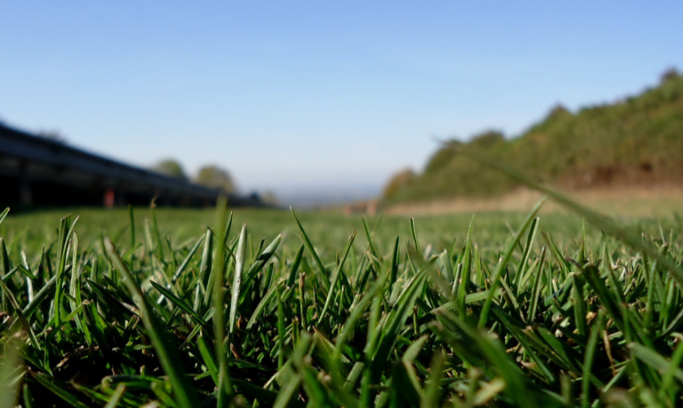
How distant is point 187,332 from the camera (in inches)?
30.3

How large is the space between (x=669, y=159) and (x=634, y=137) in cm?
293

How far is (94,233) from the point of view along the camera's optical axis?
3.37 m

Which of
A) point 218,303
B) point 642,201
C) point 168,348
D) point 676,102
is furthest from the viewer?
point 676,102

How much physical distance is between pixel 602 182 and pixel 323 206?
30.8 meters

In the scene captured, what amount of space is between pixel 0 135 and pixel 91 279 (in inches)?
627

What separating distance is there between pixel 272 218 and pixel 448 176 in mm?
21098

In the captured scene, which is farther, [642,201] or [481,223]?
[642,201]

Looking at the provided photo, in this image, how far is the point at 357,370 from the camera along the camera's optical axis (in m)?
0.61

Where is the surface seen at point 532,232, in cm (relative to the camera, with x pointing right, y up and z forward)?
(29, -4, 81)

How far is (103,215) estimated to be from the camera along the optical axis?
904 cm

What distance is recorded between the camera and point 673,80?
20.3 m

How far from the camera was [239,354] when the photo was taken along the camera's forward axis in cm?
75

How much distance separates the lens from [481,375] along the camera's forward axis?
0.59 metres

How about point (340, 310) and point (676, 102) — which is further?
point (676, 102)

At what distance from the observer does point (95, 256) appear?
4.02 ft

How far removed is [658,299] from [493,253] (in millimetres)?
695

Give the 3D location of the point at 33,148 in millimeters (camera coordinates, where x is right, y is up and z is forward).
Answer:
(-9264, 1656, 15407)

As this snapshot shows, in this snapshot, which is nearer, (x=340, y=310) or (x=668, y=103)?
(x=340, y=310)

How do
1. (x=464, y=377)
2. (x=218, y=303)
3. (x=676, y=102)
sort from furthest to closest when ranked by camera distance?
(x=676, y=102) > (x=464, y=377) > (x=218, y=303)

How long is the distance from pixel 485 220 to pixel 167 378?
4587 mm

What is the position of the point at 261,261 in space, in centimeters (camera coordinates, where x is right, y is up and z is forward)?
(-12, -9, 80)

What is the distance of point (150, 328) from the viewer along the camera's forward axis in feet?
1.59
